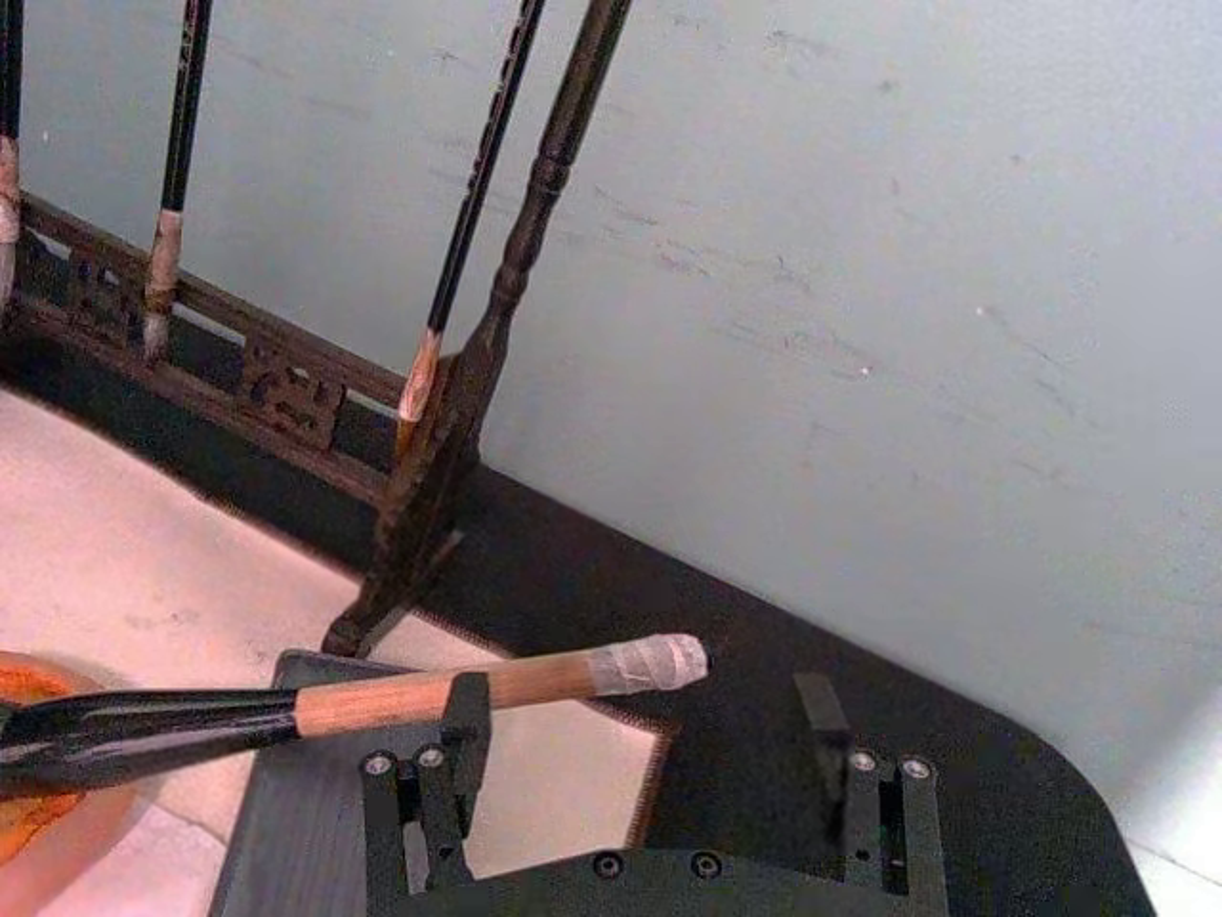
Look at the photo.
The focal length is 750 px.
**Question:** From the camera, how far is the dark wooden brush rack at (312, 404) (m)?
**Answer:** 0.317 m

